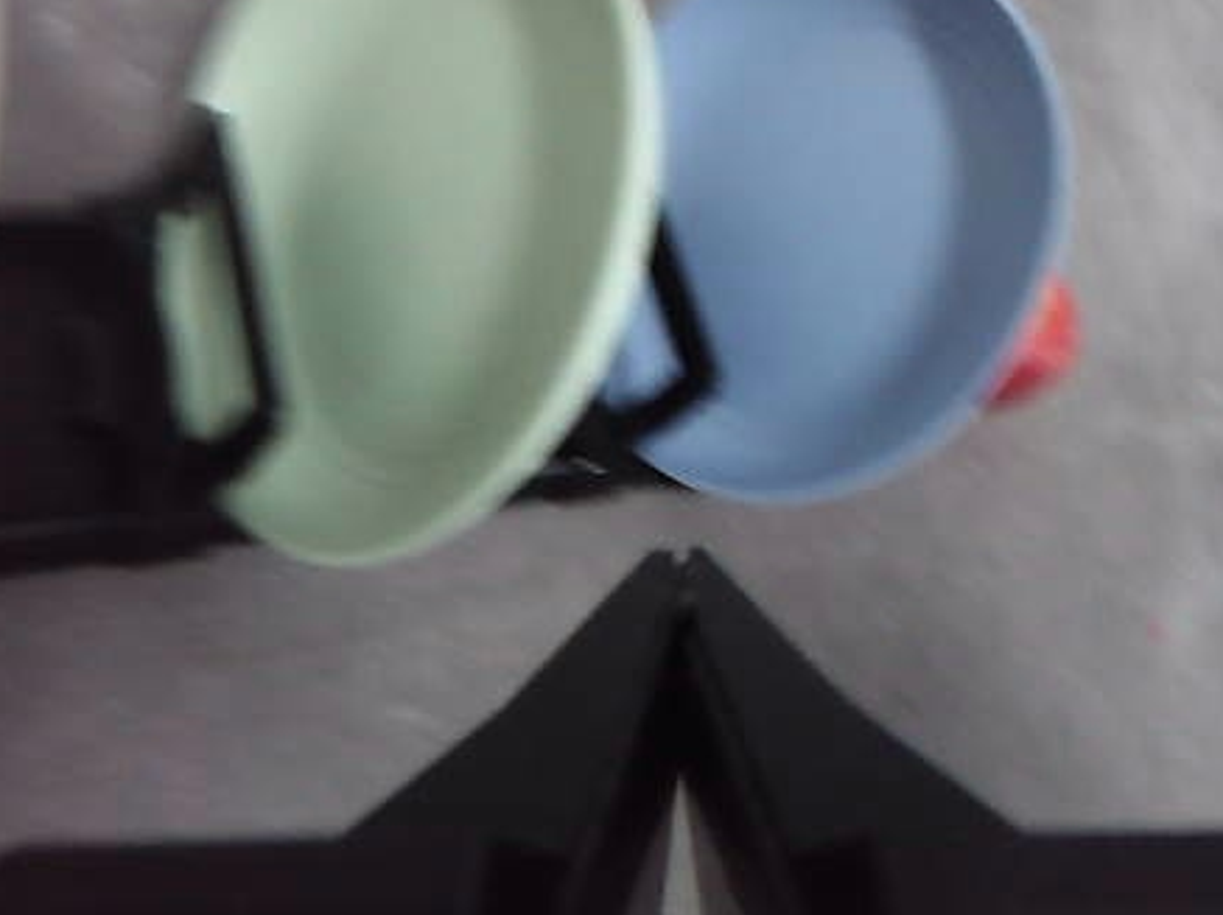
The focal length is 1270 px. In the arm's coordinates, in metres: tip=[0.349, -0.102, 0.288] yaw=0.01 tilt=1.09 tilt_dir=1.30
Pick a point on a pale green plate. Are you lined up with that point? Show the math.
Pale green plate: pixel (435, 177)
Spot straight below the gripper: below the image
Offset right in the image ≈ 0.005 m
Offset up in the image ≈ 0.206 m
Image right, in the arm's axes = (cos(yaw), sin(yaw)) = (cos(0.01), sin(0.01)) = (1.000, 0.010)
Image up, in the arm's axes = (-sin(yaw), cos(yaw)) = (-0.010, 1.000)
Move = offset right · image right + offset up · image up = 0.005 · (1.000, 0.010) + 0.206 · (-0.010, 1.000) = (0.003, 0.206) m
Target = tip + move = (0.349, -0.102) + (0.003, 0.206) = (0.352, 0.104) m
Distance to move = √(0.003² + 0.206²) = 0.206 m
Lined up (within 0.02 m)? 0.206 ≥ 0.02, so no
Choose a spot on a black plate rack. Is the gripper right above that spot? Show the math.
Black plate rack: pixel (71, 365)
Spot straight below the gripper: below the image
Offset right in the image ≈ -0.072 m
Offset up in the image ≈ 0.178 m
Image right, in the arm's axes = (cos(yaw), sin(yaw)) = (cos(0.01), sin(0.01)) = (1.000, 0.010)
Image up, in the arm's axes = (-sin(yaw), cos(yaw)) = (-0.010, 1.000)
Move = offset right · image right + offset up · image up = -0.072 · (1.000, 0.010) + 0.178 · (-0.010, 1.000) = (-0.074, 0.177) m
Target = tip + move = (0.349, -0.102) + (-0.074, 0.177) = (0.275, 0.075) m
Distance to move = √((-0.074)² + 0.177²) = 0.192 m
Lined up (within 0.02 m)? 0.192 ≥ 0.02, so no
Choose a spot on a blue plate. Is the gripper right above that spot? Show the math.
Blue plate: pixel (852, 208)
Spot straight below the gripper: below the image
Offset right in the image ≈ 0.154 m
Offset up in the image ≈ 0.260 m
Image right, in the arm's axes = (cos(yaw), sin(yaw)) = (cos(0.01), sin(0.01)) = (1.000, 0.010)
Image up, in the arm's axes = (-sin(yaw), cos(yaw)) = (-0.010, 1.000)
Move = offset right · image right + offset up · image up = 0.154 · (1.000, 0.010) + 0.260 · (-0.010, 1.000) = (0.151, 0.262) m
Target = tip + move = (0.349, -0.102) + (0.151, 0.262) = (0.500, 0.160) m
Distance to move = √(0.151² + 0.262²) = 0.302 m
Lined up (within 0.02 m)? 0.302 ≥ 0.02, so no
